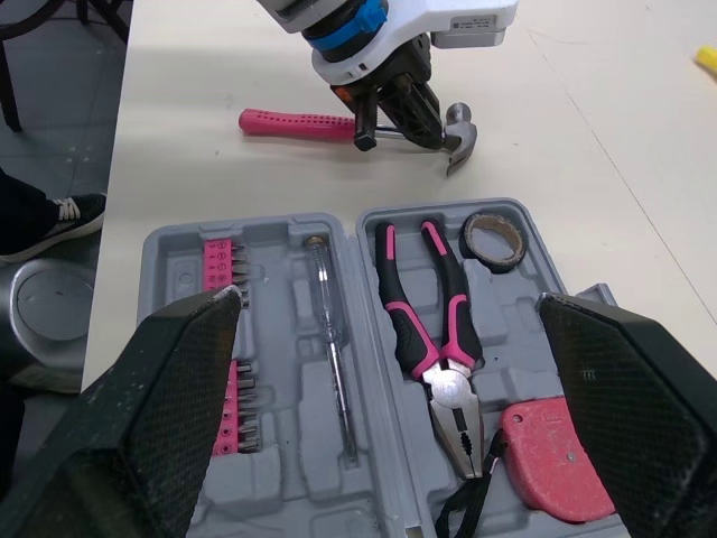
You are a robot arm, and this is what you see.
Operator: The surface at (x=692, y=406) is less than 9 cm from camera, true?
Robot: Yep
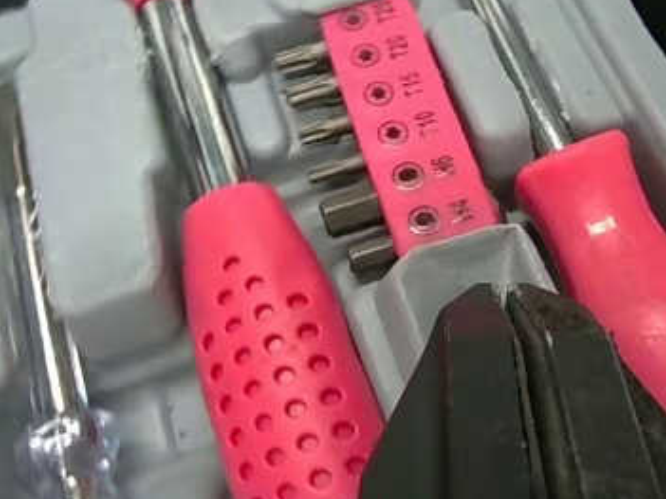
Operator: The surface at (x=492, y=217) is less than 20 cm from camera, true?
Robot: Yep
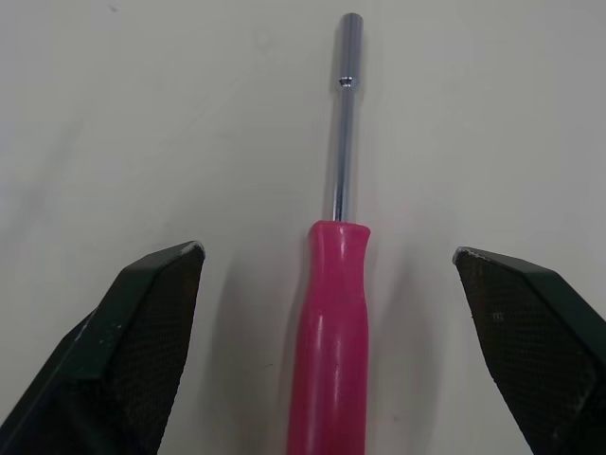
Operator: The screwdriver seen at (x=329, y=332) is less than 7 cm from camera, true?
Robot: Nope
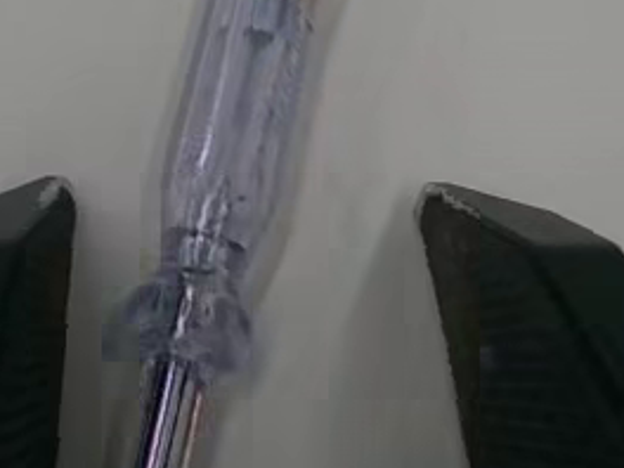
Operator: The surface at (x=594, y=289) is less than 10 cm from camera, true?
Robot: Yep
